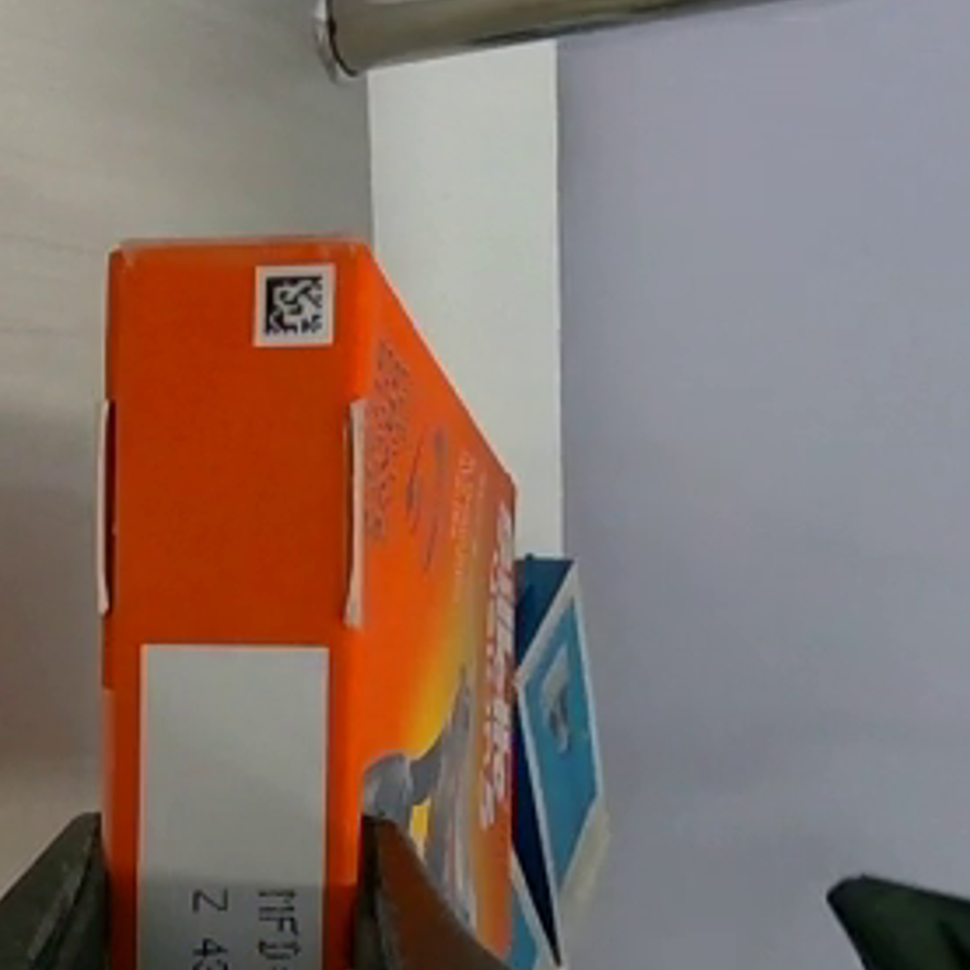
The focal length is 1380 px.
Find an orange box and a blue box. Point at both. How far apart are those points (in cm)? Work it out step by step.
Orange box: pixel (306, 576), depth ≈ 11.9 cm
Blue box: pixel (562, 831), depth ≈ 72.5 cm
Gap across the image ≈ 16.5 cm
Depth gap = 72.5 - 11.9 = 60.6 cm
Total distance = √(gap across the image² + depth gap²) = √(16.5² + 60.6²) = 62.8 cm
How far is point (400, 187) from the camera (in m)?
0.583
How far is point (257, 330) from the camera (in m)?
0.120
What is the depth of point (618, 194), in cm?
82.7
